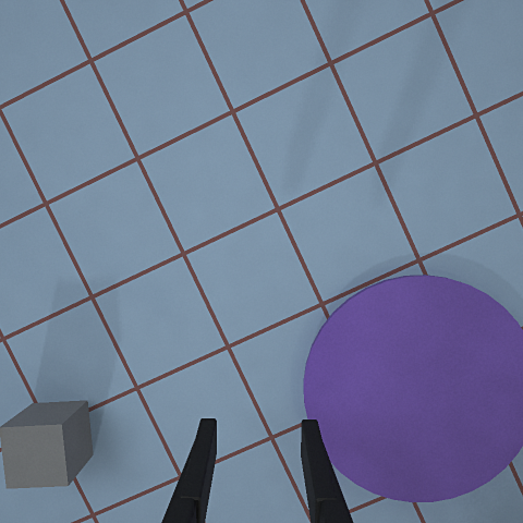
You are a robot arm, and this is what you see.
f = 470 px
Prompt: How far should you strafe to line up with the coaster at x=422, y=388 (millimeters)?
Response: 64 right

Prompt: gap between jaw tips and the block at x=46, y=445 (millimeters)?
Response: 81

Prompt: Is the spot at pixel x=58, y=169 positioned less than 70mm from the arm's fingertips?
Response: no

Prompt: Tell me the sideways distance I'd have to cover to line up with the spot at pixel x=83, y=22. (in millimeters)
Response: 68 left

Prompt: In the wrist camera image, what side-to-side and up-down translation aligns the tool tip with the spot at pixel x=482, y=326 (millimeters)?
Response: 86 right, then 28 up

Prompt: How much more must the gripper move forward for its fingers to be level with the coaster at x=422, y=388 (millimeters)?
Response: 32

